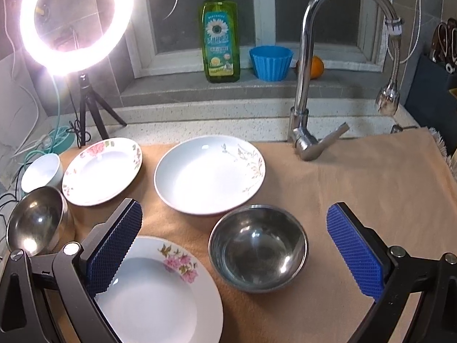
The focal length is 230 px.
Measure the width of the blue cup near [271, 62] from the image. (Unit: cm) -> 9.3cm
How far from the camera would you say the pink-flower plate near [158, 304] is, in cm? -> 20.9cm
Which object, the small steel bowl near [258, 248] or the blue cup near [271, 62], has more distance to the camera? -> the blue cup
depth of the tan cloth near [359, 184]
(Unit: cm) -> 33.7cm
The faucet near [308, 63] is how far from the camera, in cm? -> 33.7cm
